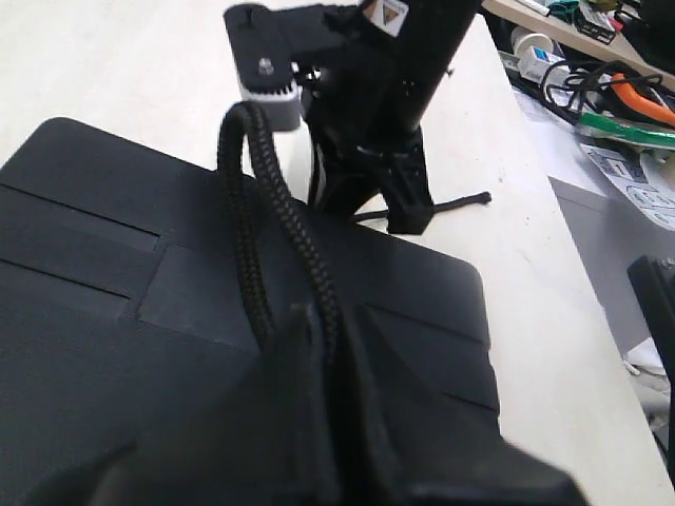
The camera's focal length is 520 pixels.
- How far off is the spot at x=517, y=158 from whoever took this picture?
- Around 57.9 cm.
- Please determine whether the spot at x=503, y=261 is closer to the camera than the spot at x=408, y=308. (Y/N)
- N.
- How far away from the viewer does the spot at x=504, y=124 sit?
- Around 62.6 cm.
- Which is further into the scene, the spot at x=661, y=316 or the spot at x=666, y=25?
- The spot at x=666, y=25.
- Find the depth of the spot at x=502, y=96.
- Around 67.8 cm.
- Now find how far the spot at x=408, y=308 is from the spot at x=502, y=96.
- Around 48.4 cm.
